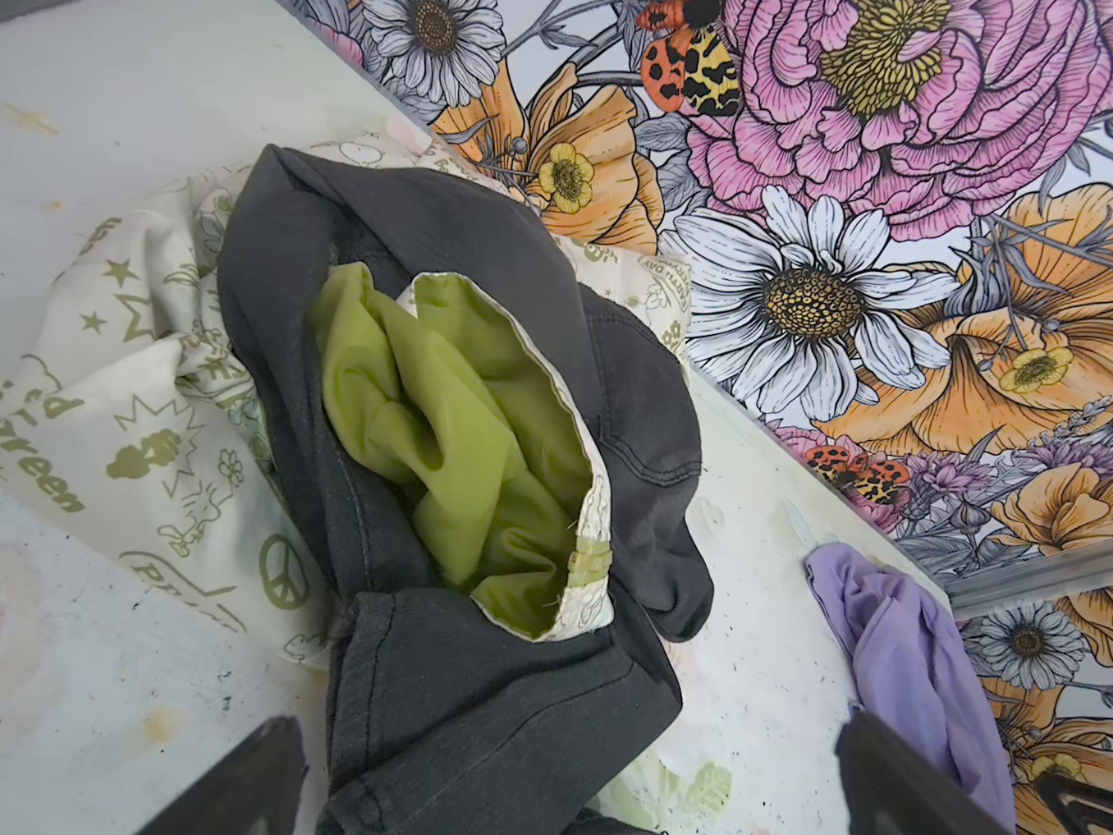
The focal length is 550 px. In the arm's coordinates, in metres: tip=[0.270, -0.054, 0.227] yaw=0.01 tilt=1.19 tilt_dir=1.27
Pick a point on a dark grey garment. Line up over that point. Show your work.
Dark grey garment: pixel (481, 728)
Where the gripper would land: (254, 820)
Offset right in the picture ≈ 0.069 m
Offset up in the picture ≈ 0.030 m
Picture right, in the arm's axes = (cos(yaw), sin(yaw)) = (cos(0.01), sin(0.01)) = (1.000, 0.010)
Picture up, in the arm's axes = (-sin(yaw), cos(yaw)) = (-0.010, 1.000)
Move = offset right × picture right + offset up × picture up = 0.069 × (1.000, 0.010) + 0.030 × (-0.010, 1.000) = (0.069, 0.031) m
Target = tip + move = (0.270, -0.054) + (0.069, 0.031) = (0.339, -0.023) m
Distance to move = √(0.069² + 0.031²) = 0.076 m
Lined up already (within 0.02 m)? 0.076 ≥ 0.02, so no
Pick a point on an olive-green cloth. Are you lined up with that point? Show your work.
Olive-green cloth: pixel (448, 414)
Where the gripper would land: (254, 820)
Offset right in the picture ≈ 0.006 m
Offset up in the picture ≈ 0.123 m
Picture right, in the arm's axes = (cos(yaw), sin(yaw)) = (cos(0.01), sin(0.01)) = (1.000, 0.010)
Picture up, in the arm's axes = (-sin(yaw), cos(yaw)) = (-0.010, 1.000)
Move = offset right × picture right + offset up × picture up = 0.006 × (1.000, 0.010) + 0.123 × (-0.010, 1.000) = (0.005, 0.123) m
Target = tip + move = (0.270, -0.054) + (0.005, 0.123) = (0.275, 0.069) m
Distance to move = √(0.005² + 0.123²) = 0.123 m
Lined up (within 0.02 m)? 0.123 ≥ 0.02, so no
